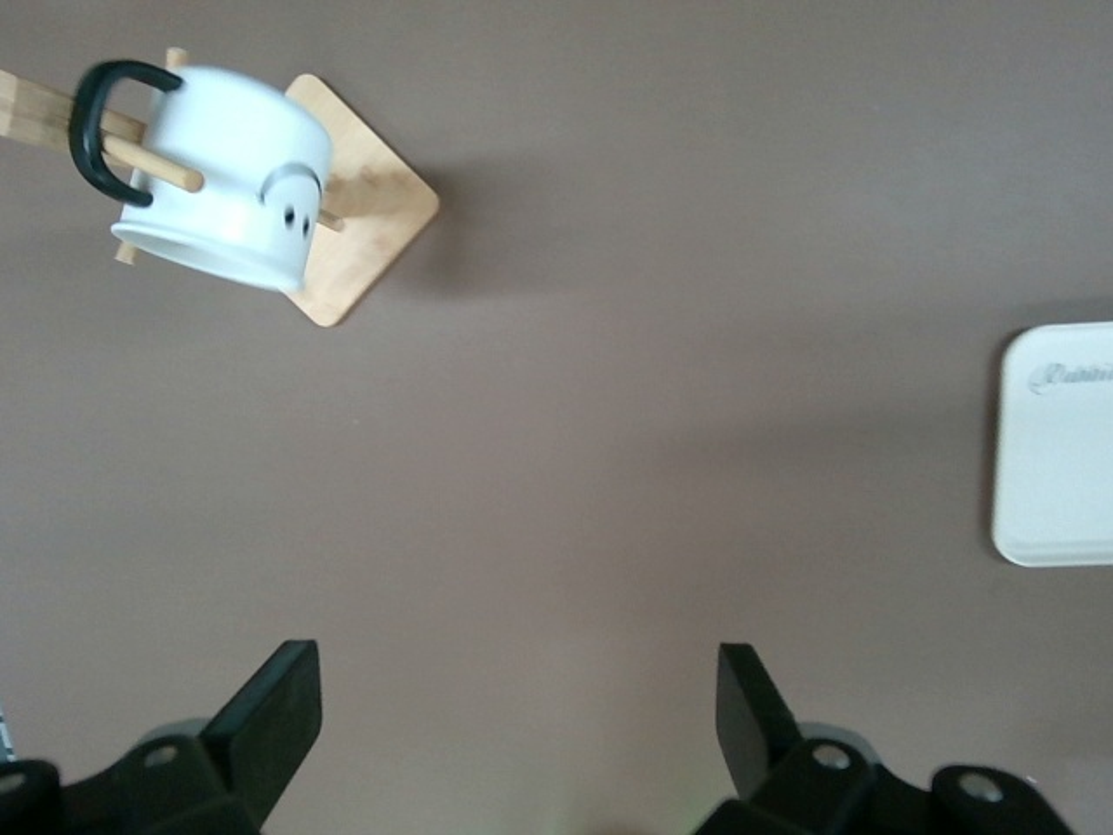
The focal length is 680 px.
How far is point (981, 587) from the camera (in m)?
0.633
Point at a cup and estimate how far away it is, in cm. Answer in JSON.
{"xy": [261, 148], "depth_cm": 32.6}
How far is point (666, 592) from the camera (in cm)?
65.3
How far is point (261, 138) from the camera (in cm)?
32.5
